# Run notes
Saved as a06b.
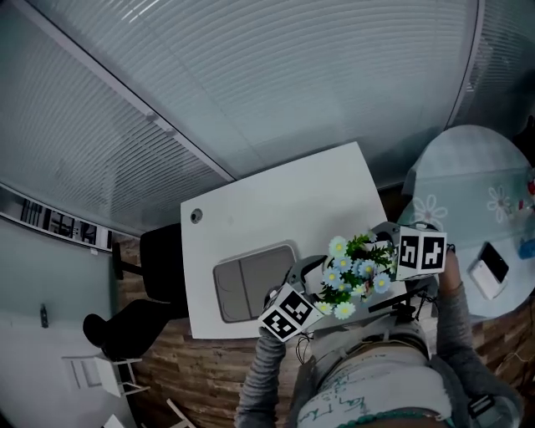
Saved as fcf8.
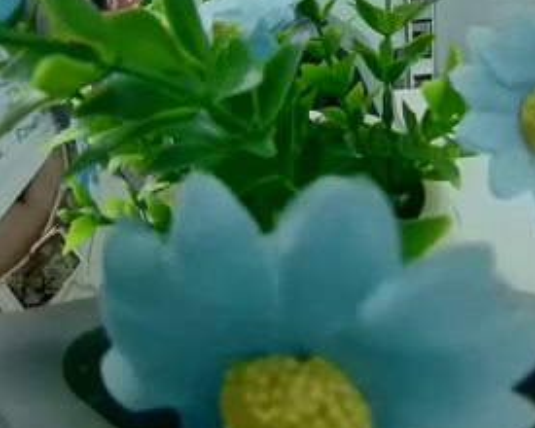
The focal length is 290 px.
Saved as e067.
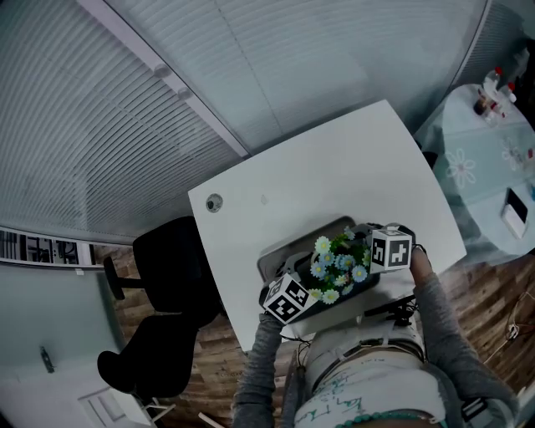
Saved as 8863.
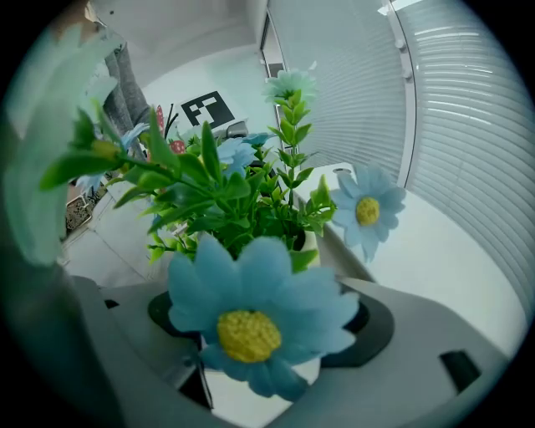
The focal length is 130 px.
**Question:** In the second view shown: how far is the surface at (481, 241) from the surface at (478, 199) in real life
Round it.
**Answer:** Taking depth into account, the surface at (478, 199) and the surface at (481, 241) are 8 cm apart.

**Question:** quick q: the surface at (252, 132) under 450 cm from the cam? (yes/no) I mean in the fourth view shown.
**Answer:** Yes.

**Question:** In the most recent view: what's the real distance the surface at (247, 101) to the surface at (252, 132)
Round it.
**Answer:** The real-world distance between the surface at (247, 101) and the surface at (252, 132) is approximately 53 cm.

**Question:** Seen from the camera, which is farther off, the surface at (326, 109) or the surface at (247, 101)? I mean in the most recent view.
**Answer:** Of the surface at (326, 109) and the surface at (247, 101), the one farther from the camera is the surface at (247, 101).

